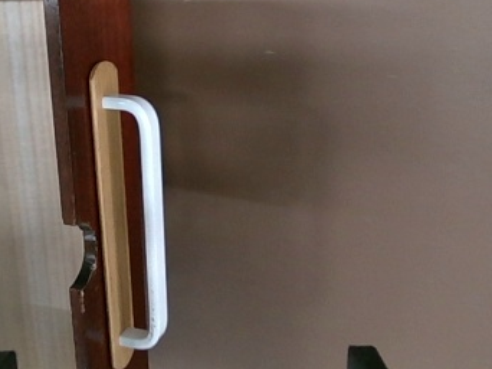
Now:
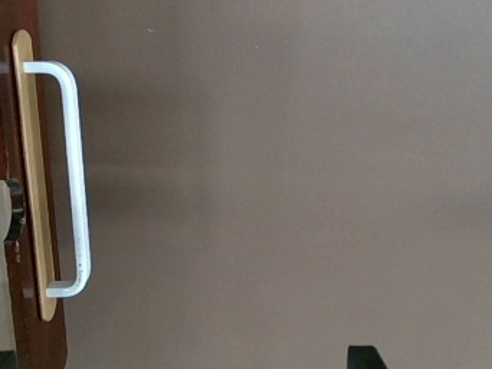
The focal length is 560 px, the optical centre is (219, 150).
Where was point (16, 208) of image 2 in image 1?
[87, 252]
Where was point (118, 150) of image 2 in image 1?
[230, 182]
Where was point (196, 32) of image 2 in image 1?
[322, 57]
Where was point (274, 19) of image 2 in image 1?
[418, 45]
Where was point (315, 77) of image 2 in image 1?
[469, 118]
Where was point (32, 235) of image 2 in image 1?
[104, 281]
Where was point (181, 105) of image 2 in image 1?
[301, 140]
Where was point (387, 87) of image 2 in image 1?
out of view
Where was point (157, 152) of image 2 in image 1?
[271, 188]
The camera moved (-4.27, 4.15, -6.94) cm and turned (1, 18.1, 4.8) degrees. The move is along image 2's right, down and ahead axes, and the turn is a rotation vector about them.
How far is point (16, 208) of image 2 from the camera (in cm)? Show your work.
Match in image 1: (87, 252)
Lens distortion: small
Corrected for the turn = (87, 252) rotated by (-1, -18.1, -4.8) degrees = (-112, 297)
Shift in x = -112 − 16 = -128 px
Pixels from centre = -112 − 219 = -331 px
Depth = (focal length × move right − pixels from centre × move ahead) / shift = (560 × (-4.27) − (-331) × (-6.94)) / (-128) = (-2391.2 − 2297.14) / (-128) = -4688.34 / (-128) = 36.6 cm
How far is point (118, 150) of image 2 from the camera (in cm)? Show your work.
Match in image 1: (230, 182)
Lens distortion: small
Corrected for the turn = (230, 182) rotated by (-1, -18.1, -4.8) degrees = (51, 200)
Shift in x = 51 − 118 = -67 px
Pixels from centre = 51 − 219 = -168 px
Depth = (focal length × move right − pixels from centre × move ahead) / shift = (560 × (-4.27) − (-168) × (-6.94)) / (-67) = (-2391.2 − 1165.92) / (-67) = -3557.12 / (-67) = 53.1 cm
